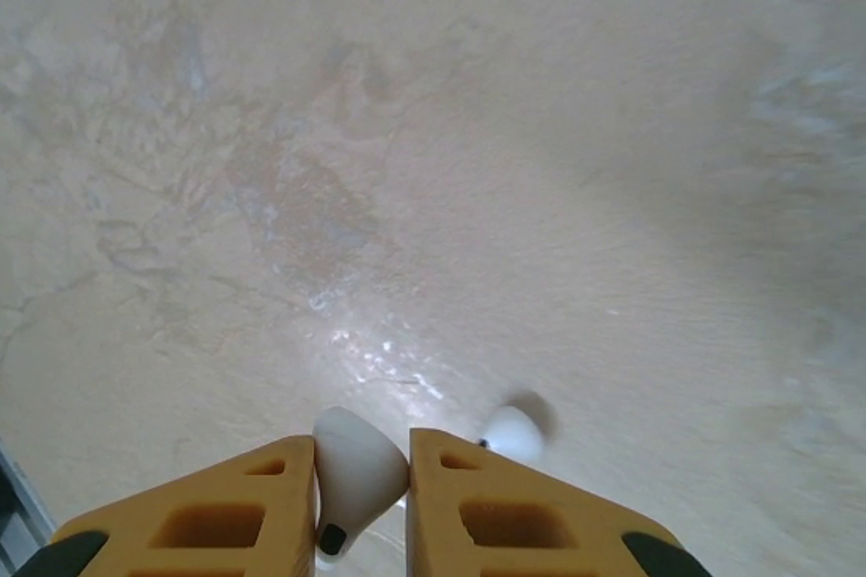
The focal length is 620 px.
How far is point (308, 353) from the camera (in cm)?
21.9
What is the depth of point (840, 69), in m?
0.15
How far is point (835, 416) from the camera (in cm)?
14.6
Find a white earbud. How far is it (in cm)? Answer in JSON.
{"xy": [512, 435], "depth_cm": 17.2}
